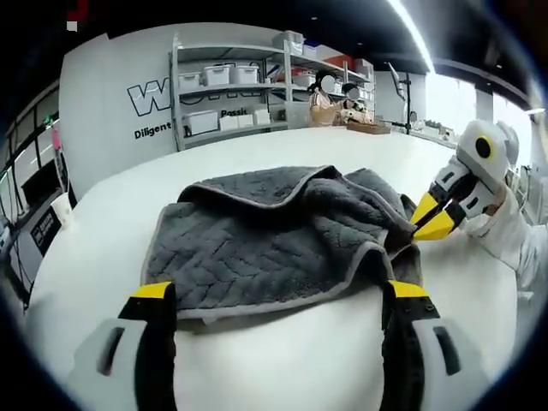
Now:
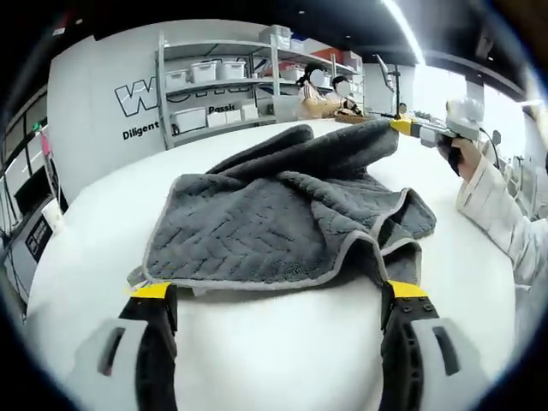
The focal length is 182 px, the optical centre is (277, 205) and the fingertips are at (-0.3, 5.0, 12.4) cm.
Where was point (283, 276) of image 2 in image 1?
[297, 292]
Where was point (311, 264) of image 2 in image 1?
[321, 277]
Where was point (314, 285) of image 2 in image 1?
[327, 298]
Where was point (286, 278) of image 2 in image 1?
[299, 295]
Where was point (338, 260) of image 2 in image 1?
[350, 272]
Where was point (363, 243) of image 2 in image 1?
[375, 253]
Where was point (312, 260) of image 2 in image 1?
[322, 274]
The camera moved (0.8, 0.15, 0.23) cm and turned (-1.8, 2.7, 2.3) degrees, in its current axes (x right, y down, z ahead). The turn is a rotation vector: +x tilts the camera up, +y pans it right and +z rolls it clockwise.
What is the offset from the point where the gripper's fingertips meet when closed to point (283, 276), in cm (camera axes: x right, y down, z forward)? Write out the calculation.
Same point in image 1: (297, 292)
Lens distortion: small
With the camera's turn undone = (297, 292) rotated by (1.8, -2.7, -2.3) degrees = (291, 284)
Parallax in x = 291 - 283 = 8 px, too small to triangulate
Depth by eye ≈ 14.3 cm
Right of the camera ≈ 0.5 cm
Down from the camera ≈ 5.9 cm
Offset = (right, down, depth) - fingertips = (0.5, 5.9, 14.3) - (-0.3, 5.0, 12.4) = (0.8, 0.9, 1.9) cm
Between the fingers? no
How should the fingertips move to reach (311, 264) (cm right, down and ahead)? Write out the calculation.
Same point in image 1: (321, 277)
Lens distortion: small
With the camera's turn undone = (321, 277) rotated by (1.8, -2.7, -2.3) degrees = (314, 268)
Parallax in y = 268 - 264 = 4 px, too small to triangulate
Depth by eye ≈ 15.0 cm
Right of the camera ≈ 2.9 cm
Down from the camera ≈ 5.1 cm
Offset = (right, down, depth) - fingertips = (2.9, 5.1, 15.0) - (-0.3, 5.0, 12.4) = (3.2, 0.1, 2.6) cm
Between the fingers? no
